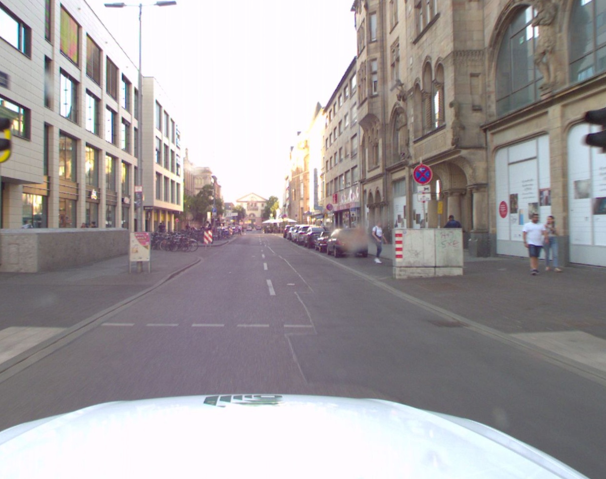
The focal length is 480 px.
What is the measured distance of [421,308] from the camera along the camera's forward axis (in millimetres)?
10172

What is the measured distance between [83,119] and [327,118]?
119 feet

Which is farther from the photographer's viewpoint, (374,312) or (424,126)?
(424,126)

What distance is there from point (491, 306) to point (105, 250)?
16053 millimetres

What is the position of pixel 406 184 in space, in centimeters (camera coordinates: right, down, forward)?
(616, -344, 3089)

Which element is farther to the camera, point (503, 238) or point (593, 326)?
point (503, 238)

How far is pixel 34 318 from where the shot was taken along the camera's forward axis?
783 cm

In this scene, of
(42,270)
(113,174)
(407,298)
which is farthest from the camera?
(113,174)

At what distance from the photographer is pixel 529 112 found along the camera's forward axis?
17.1m

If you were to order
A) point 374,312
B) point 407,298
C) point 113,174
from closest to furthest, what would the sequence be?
point 374,312
point 407,298
point 113,174

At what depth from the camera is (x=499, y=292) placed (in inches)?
466

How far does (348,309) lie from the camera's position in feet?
31.9

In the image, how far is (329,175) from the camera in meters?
62.7

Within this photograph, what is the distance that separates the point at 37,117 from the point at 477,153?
2210 centimetres

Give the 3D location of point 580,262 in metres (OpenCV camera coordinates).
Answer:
(7.93, 0.61, 15.42)

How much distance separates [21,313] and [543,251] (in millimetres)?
13206

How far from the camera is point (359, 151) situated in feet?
145

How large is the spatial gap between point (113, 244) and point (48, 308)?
13034 millimetres

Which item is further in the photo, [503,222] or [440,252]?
[503,222]

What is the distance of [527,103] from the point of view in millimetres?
20513

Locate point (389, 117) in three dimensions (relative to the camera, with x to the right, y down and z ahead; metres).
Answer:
(5.77, -8.51, 34.54)

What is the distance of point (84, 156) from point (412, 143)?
2452cm

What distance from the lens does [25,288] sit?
1198 centimetres
